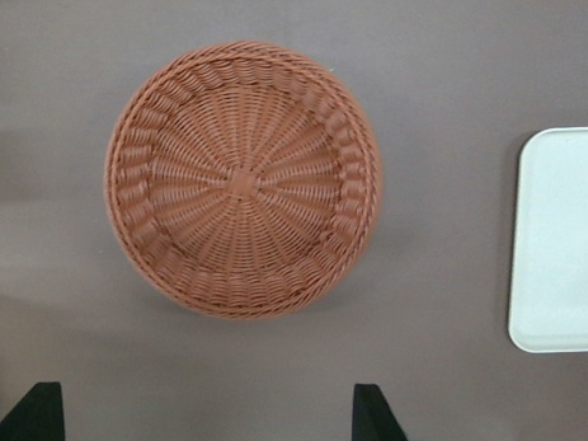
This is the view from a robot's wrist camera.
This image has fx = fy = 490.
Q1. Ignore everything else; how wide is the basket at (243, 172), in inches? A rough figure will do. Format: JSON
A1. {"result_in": 11}

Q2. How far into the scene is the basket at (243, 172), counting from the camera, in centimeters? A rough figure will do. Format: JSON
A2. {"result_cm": 56}

